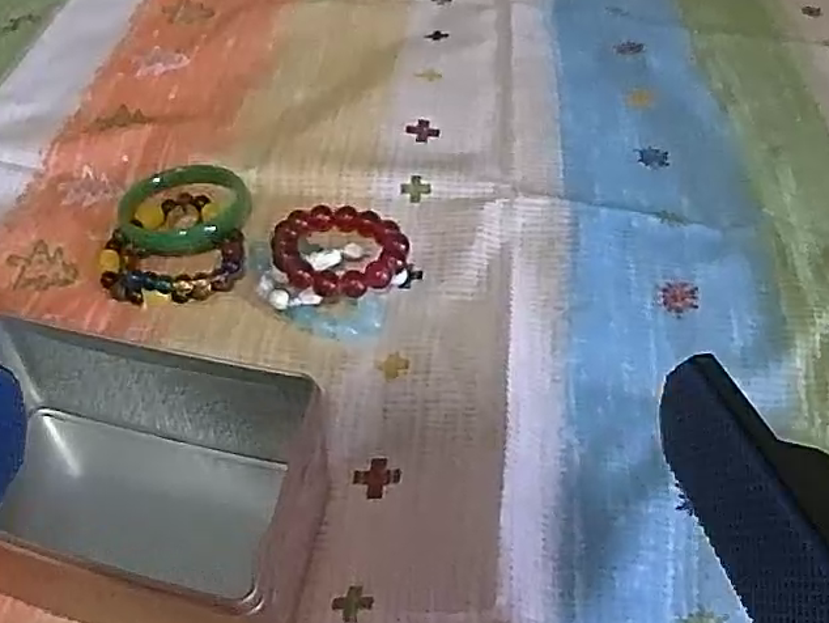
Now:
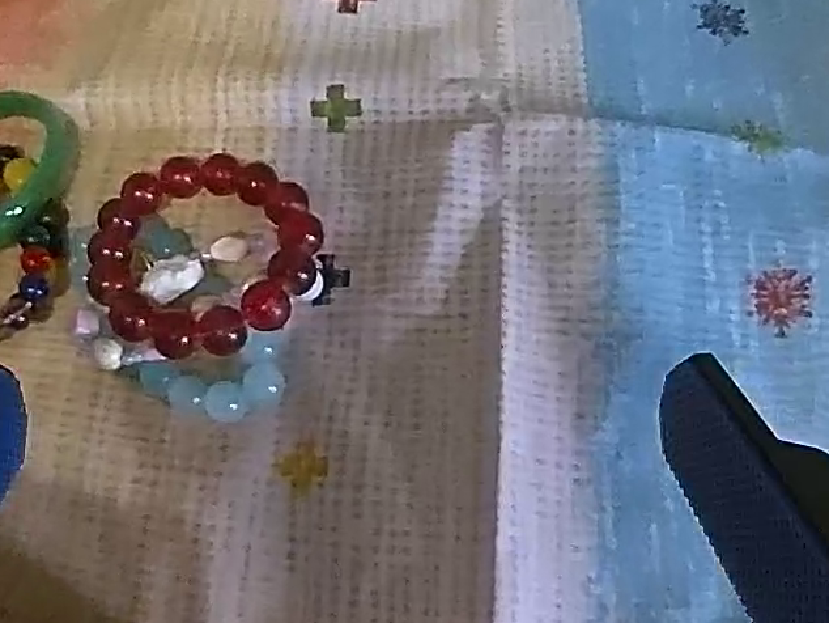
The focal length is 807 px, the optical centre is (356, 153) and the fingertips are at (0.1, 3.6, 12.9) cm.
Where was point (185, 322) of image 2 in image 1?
[332, 277]
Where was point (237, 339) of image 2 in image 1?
[361, 288]
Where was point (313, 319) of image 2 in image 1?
[399, 294]
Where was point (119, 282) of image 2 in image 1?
[291, 260]
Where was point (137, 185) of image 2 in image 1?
[297, 217]
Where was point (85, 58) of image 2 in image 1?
[253, 154]
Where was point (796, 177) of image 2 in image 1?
[691, 237]
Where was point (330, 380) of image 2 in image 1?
[408, 323]
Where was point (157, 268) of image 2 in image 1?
[314, 253]
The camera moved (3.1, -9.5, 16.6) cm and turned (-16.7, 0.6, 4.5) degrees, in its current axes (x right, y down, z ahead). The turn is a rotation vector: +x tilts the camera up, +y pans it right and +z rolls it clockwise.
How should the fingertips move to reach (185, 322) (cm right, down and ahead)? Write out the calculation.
In image 1: (332, 277)
Lens distortion: small
Without the rotation = (332, 277) rotated by (16.7, -0.6, -4.5) degrees = (324, 42)
Shift in y = 42 - 322 = -280 px
Pixels from centre = 42 - 153 = -111 px
Depth = (focal length * move down - pixels from centre * move ahead) / shift = (807 * (-9.5) - (-111) * 16.6) / (-280) = (-7666.5 - (-1842.6)) / (-280) = -5823.9 / (-280) = 20.8 cm
Right of the camera ≈ -4.6 cm
Down from the camera ≈ 4.5 cm
From the fingertips = (right, down, depth) - fingertips = (-4.6, 4.5, 20.8) - (0.1, 3.6, 12.9) = (-4.7, 0.9, 7.9) cm
Would the fingertips close on that exact spot? no
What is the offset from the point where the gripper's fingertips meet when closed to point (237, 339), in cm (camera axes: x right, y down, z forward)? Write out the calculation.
In image 1: (361, 288)
Lens distortion: small
Without the rotation = (361, 288) rotated by (16.7, -0.6, -4.5) degrees = (354, 51)
Shift in y = 51 - 339 = -288 px
Pixels from centre = 51 - 153 = -102 px
Depth = (focal length * move down - pixels from centre * move ahead) / shift = (807 * (-9.5) - (-102) * 16.6) / (-288) = (-7666.5 - (-1693.2)) / (-288) = -5973.3 / (-288) = 20.7 cm
Right of the camera ≈ -3.2 cm
Down from the camera ≈ 4.9 cm
From the fingertips = (right, down, depth) - fingertips = (-3.2, 4.9, 20.7) - (0.1, 3.6, 12.9) = (-3.3, 1.3, 7.8) cm
Would the fingertips close on that exact spot? no
